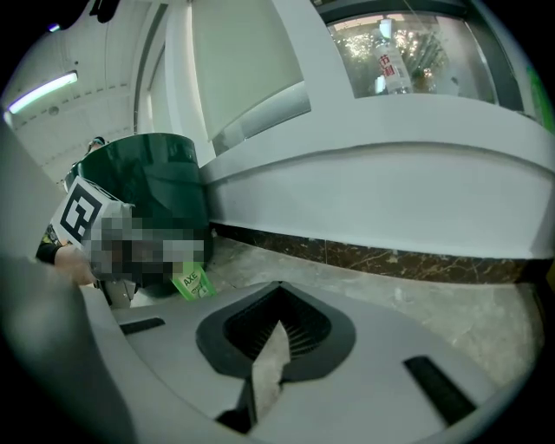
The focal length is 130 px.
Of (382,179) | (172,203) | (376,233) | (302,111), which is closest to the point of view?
(382,179)

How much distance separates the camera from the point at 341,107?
0.20m

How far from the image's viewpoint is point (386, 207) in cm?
24.4

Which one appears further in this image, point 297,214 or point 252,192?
point 252,192

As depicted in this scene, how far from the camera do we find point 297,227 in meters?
0.42

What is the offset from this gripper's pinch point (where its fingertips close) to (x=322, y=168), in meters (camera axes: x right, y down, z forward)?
(0.111, -0.175, 0.189)

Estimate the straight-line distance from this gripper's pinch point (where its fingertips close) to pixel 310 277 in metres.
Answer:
0.31

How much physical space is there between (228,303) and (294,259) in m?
0.40

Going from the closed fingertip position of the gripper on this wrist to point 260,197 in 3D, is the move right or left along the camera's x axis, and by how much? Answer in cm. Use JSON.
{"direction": "left", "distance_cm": 5.8}

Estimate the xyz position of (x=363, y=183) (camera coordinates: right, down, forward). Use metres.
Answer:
(0.188, -0.079, 0.255)

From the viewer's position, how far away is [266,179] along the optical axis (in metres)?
0.41

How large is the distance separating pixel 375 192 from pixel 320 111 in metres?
0.21

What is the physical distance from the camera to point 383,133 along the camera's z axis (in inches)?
7.03

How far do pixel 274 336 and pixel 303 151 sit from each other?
0.43 m

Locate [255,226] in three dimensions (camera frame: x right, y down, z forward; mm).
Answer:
(-98, 32, 541)

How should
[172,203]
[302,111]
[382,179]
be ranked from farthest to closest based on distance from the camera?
[302,111]
[172,203]
[382,179]

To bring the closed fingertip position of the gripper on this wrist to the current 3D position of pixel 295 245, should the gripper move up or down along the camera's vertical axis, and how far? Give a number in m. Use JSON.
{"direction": "down", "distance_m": 0.038}

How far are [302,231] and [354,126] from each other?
0.31 m

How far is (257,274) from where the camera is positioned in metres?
0.43

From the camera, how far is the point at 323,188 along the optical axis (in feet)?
1.03

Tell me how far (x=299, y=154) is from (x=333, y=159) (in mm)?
82

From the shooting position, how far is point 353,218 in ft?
0.99

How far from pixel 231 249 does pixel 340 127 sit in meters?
0.63

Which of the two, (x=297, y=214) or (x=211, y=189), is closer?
(x=297, y=214)

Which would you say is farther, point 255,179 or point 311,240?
point 255,179

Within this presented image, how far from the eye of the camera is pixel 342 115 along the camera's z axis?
207mm

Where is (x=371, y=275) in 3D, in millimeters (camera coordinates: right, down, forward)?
(261, 158, 307)
